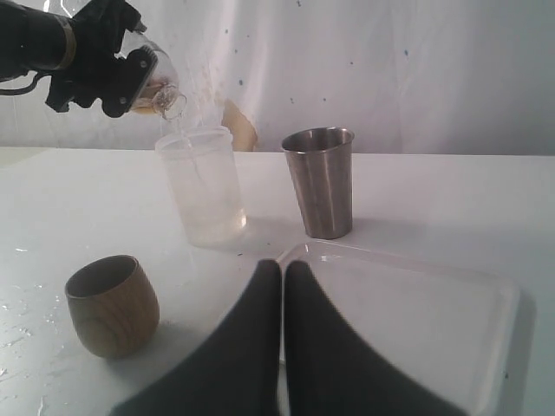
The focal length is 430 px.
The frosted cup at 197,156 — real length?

Around 6.2 in.

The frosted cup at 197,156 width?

Around 3.4 in.

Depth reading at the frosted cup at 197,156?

Around 20.3 in.

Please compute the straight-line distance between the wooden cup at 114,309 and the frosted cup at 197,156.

Around 8.1 in.

